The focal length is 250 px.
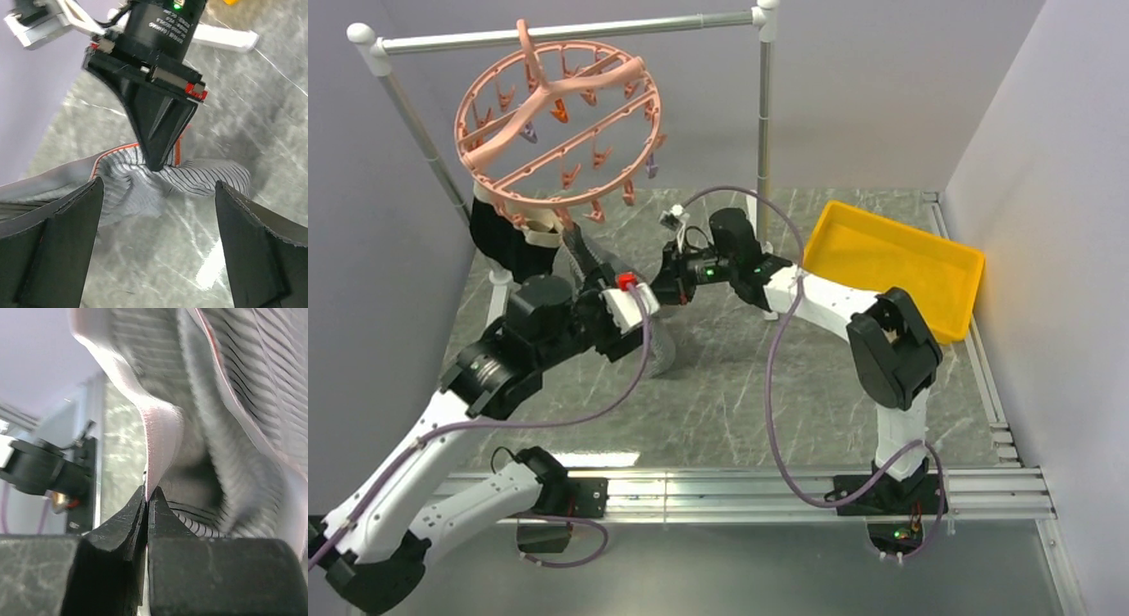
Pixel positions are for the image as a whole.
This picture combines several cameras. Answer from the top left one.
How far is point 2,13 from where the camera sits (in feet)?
1.649

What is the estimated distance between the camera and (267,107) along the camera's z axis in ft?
1.309

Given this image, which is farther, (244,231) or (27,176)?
(27,176)

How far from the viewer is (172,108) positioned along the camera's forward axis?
0.742 ft

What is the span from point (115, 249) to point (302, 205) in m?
0.337

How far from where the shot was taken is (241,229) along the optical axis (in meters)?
0.094

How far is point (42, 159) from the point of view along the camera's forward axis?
65.8cm

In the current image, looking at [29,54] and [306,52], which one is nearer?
[306,52]

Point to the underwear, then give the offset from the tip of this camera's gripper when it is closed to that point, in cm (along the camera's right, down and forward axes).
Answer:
(208, 176), offset (5.9, 0.7, 13.3)

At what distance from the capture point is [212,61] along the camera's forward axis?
471 millimetres

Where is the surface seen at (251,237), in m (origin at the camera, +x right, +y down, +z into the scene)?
(0.033, 0.028, 0.083)

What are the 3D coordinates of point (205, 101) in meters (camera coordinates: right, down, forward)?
(0.095, -0.096, 0.459)

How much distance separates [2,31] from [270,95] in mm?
528

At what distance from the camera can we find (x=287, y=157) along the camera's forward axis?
0.367m

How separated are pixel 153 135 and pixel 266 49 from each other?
1.040 feet

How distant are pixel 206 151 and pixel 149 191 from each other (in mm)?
191

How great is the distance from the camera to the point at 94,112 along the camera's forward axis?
1.970 ft

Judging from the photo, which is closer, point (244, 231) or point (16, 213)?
point (244, 231)
